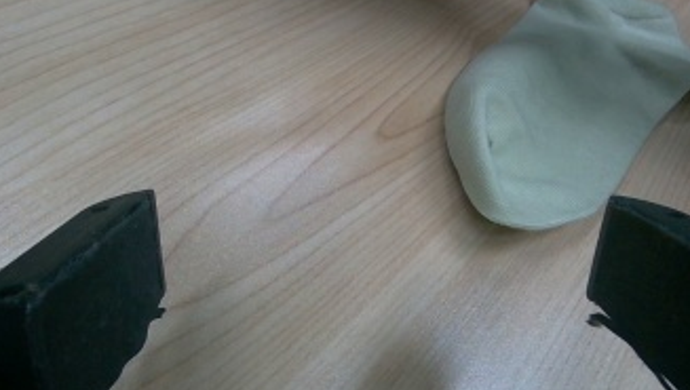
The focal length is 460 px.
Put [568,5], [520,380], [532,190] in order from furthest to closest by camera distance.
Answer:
1. [568,5]
2. [532,190]
3. [520,380]

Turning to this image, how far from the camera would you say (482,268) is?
13.5cm

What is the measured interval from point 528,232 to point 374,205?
2.04 inches

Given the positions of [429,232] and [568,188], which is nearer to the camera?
[429,232]

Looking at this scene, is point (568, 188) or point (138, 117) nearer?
point (138, 117)

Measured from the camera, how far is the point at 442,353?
0.118 meters

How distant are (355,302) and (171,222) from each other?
0.052 metres

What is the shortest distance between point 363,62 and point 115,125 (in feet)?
0.292

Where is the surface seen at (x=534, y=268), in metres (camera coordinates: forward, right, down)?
(0.140, 0.057, 0.022)

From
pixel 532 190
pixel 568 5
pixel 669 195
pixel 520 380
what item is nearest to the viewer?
pixel 520 380

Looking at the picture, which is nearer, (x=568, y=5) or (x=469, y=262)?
(x=469, y=262)

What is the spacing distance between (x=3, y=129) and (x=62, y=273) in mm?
85

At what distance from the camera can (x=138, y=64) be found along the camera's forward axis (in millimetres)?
142

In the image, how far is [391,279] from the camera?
0.412 feet

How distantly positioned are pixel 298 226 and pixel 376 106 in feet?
0.187

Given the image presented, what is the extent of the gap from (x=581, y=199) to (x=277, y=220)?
10.6cm

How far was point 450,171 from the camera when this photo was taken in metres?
0.152

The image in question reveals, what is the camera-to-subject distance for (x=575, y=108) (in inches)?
7.32

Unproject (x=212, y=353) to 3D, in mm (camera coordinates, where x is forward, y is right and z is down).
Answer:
(103, -30, 36)

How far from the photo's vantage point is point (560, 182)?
6.32 inches

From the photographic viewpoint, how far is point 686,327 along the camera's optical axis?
70mm

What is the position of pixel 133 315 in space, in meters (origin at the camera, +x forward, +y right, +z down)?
(0.076, -0.035, 0.020)

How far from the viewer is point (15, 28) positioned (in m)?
0.137
